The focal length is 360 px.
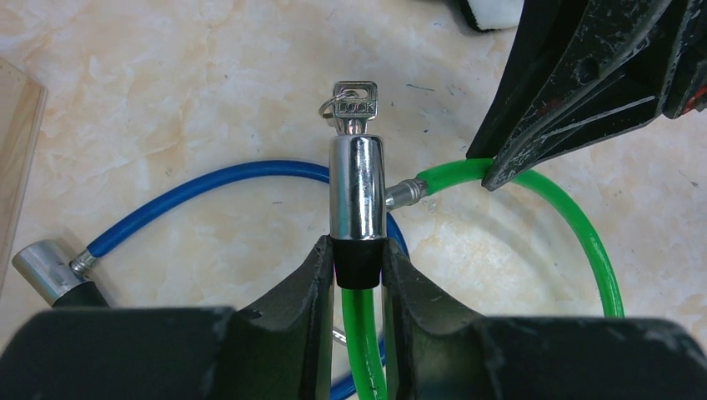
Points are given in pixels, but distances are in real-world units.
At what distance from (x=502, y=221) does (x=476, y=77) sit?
12.7 centimetres

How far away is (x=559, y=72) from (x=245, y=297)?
0.228 metres

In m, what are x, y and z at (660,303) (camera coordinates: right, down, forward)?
(0.247, 0.085, 0.292)

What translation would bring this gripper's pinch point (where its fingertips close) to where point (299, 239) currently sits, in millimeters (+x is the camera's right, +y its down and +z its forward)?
(-44, 10, 117)

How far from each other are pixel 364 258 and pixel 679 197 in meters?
0.335

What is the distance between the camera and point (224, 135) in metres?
0.276

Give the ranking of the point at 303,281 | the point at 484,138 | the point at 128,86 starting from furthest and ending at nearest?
the point at 128,86
the point at 484,138
the point at 303,281

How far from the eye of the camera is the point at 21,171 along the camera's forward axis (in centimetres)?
24.8

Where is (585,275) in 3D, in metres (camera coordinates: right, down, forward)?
(0.183, 0.061, 0.289)

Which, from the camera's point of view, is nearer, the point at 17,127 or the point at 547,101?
the point at 547,101

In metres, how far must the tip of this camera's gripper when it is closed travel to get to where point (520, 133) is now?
0.086

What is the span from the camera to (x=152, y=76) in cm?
27.8

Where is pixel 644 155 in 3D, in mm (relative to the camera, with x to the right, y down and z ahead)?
(255, -40, 319)

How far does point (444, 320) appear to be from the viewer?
0.226 feet

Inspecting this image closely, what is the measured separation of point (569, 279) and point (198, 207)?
292mm

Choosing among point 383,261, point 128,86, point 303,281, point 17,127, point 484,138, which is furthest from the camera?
point 128,86

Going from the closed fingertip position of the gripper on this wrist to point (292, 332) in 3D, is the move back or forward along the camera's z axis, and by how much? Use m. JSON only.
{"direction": "back", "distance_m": 0.091}

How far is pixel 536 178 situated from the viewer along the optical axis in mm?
210

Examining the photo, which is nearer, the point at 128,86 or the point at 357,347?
the point at 357,347

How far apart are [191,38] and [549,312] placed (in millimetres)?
358

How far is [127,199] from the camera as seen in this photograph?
0.257m

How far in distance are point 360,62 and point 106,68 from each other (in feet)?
0.652

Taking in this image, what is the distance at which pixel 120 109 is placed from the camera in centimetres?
27.0

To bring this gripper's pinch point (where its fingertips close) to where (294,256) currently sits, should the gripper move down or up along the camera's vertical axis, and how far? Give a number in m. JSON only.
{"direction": "down", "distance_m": 0.022}

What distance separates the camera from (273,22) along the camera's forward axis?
0.301 metres

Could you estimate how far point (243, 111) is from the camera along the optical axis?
0.281m

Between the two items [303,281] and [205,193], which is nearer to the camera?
[303,281]
